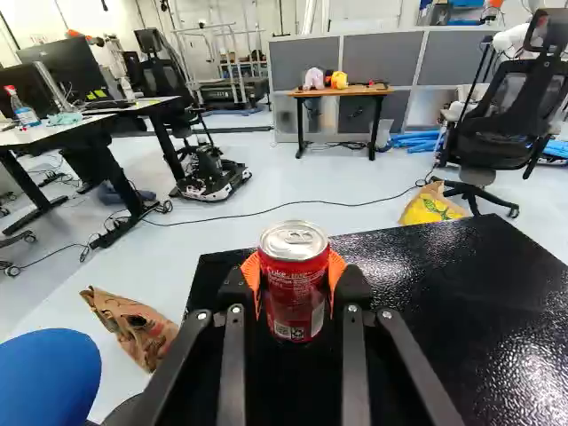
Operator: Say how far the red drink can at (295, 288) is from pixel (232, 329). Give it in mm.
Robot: 62 mm.
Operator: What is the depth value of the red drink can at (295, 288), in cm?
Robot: 16.5 cm.
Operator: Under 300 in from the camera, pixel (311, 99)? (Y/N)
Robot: Y.
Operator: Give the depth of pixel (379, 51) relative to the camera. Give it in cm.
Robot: 228.1 cm.
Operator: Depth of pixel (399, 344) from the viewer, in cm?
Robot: 10.4 cm.
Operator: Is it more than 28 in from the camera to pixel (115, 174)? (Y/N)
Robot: Y.
